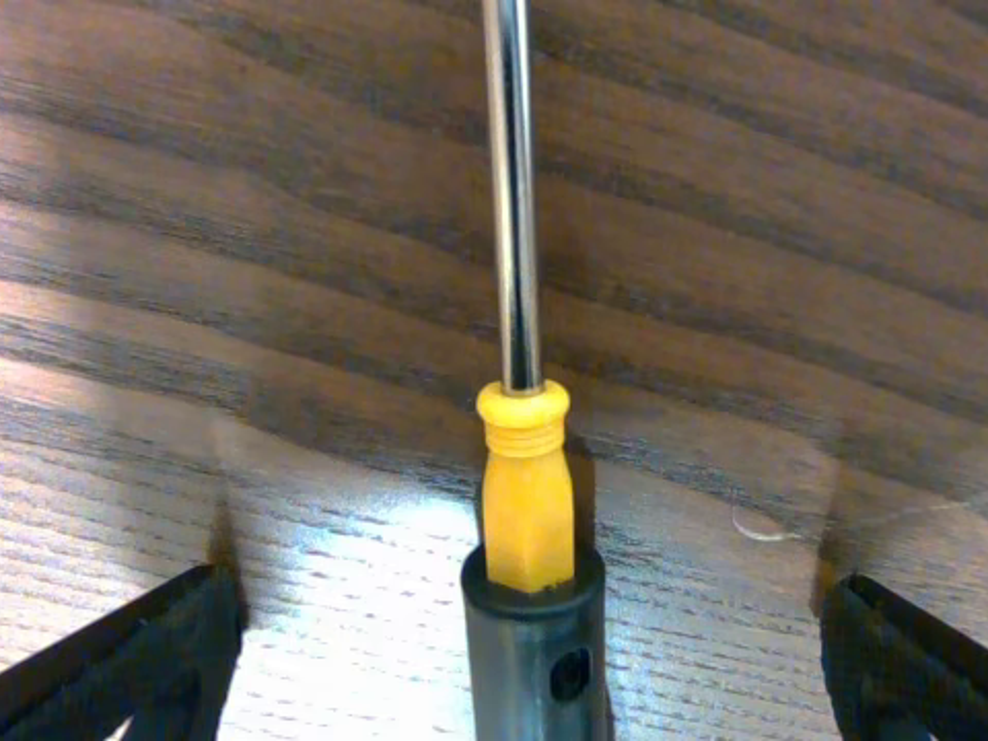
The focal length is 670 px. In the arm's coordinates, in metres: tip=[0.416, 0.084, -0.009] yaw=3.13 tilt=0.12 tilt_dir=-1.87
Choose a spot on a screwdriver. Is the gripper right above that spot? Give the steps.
Screwdriver: pixel (534, 577)
Spot straight below the gripper: (530, 607)
Offset right in the image: about 0.001 m
Offset up in the image: about 0.013 m
Image right, in the arm's axes = (cos(yaw), sin(yaw)) = (cos(3.13), sin(3.13)) = (-1.000, 0.012)
Image up, in the arm's axes = (-sin(yaw), cos(yaw)) = (-0.012, -1.000)
Move = offset right * image right + offset up * image up = 0.001 * (-1.000, 0.012) + 0.013 * (-0.012, -1.000) = (-0.001, -0.013) m
New position = tip + move = (0.416, 0.084) + (-0.001, -0.013) = (0.415, 0.071) m
Length of the move = sqrt((-0.001)^2 + (-0.013)^2) = 0.013 m
Lined up (within 0.02 m)? 0.013 < 0.02, so yes
